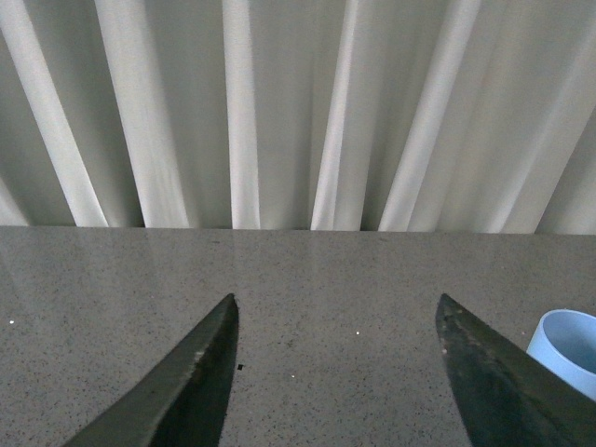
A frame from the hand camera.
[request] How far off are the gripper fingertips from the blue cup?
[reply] around 36.2 centimetres
